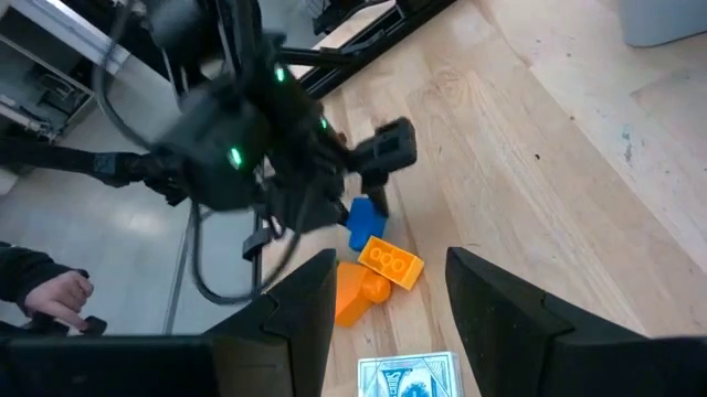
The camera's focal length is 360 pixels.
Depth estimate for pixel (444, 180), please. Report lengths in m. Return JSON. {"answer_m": 0.394}
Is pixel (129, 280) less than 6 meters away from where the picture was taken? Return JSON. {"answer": true}
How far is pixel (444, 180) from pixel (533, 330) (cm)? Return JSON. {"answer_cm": 34.3}
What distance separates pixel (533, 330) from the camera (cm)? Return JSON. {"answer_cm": 6.1}
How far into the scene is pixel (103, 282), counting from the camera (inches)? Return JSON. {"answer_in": 113.2}
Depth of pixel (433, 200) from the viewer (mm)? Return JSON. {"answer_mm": 389}
